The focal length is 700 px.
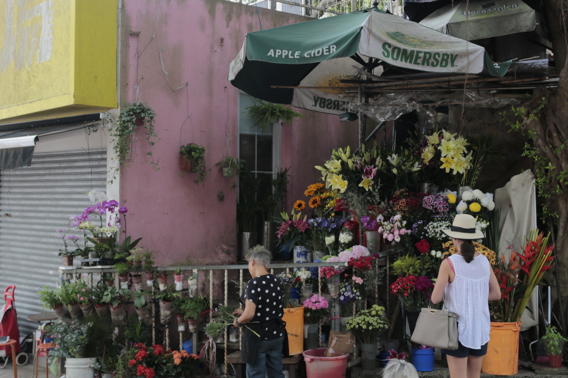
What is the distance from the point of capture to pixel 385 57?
627 centimetres

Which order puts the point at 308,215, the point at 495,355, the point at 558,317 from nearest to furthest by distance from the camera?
1. the point at 495,355
2. the point at 558,317
3. the point at 308,215

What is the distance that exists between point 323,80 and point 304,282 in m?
2.52

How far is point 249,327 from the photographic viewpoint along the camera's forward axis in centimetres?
600

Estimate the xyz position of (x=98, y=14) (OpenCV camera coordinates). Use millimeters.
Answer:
(-2163, -2043, 8196)

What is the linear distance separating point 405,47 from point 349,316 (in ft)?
9.09

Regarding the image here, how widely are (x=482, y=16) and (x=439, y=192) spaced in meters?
2.09

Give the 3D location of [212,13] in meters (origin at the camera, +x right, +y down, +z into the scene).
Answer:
(-0.94, -2.32, 9.19)

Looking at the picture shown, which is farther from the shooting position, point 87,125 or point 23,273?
point 23,273

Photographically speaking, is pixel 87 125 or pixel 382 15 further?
pixel 87 125

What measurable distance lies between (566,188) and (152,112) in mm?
4837

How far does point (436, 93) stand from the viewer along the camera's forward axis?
8014 millimetres

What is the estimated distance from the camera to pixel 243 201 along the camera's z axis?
9.50 metres

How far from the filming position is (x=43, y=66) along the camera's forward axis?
8.80 meters

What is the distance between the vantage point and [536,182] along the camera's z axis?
752 centimetres

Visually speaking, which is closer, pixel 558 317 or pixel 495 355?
pixel 495 355

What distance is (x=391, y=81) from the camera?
7752 mm

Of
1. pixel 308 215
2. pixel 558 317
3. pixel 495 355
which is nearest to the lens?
pixel 495 355

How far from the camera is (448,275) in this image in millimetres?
5434

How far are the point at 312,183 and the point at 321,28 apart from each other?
12.6ft

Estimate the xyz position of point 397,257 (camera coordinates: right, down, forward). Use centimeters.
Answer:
(128, 77, 782)

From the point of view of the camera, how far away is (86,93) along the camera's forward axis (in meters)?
8.08

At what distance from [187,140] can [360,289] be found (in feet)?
10.3
